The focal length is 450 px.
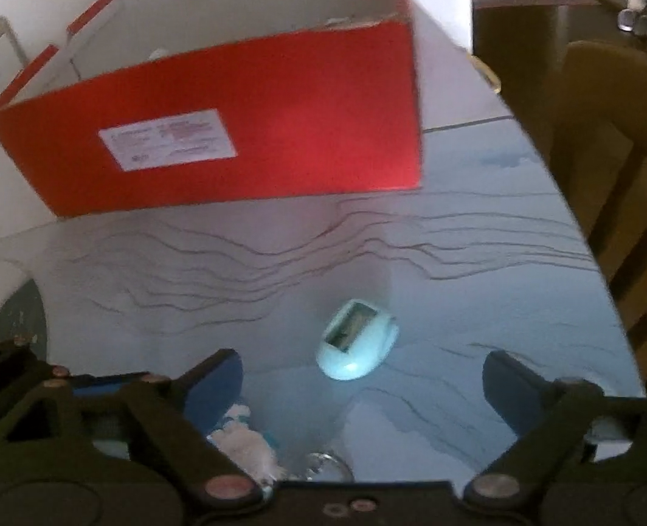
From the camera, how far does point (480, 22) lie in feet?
5.96

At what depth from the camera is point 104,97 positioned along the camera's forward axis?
0.685ft

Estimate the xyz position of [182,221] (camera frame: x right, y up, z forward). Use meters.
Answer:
(-0.090, 0.026, 0.278)

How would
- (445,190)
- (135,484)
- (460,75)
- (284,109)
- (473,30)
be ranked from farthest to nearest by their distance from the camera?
1. (473,30)
2. (460,75)
3. (445,190)
4. (284,109)
5. (135,484)

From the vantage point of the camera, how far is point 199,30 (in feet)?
1.26

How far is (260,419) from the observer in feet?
0.63

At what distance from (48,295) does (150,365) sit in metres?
0.11

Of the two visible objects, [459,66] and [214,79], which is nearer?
[214,79]

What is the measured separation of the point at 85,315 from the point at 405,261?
191mm

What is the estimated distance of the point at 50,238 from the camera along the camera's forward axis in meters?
0.30

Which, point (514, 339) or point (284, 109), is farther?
point (284, 109)

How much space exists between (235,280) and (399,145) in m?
0.11

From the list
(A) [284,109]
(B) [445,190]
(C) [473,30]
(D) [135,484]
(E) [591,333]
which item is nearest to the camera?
(D) [135,484]

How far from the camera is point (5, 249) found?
0.31 m

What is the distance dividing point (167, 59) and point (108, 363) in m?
0.16

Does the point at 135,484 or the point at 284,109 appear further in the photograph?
the point at 284,109

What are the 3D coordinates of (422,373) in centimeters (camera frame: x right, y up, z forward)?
(4.2, -4.8, 18.9)

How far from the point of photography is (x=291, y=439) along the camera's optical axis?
0.601ft

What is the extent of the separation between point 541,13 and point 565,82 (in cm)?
203.0

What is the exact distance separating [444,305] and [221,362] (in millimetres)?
121

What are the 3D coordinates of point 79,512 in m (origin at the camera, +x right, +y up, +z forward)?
(-0.033, -0.033, 0.047)

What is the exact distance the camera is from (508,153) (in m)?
0.26

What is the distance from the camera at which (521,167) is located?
247 mm
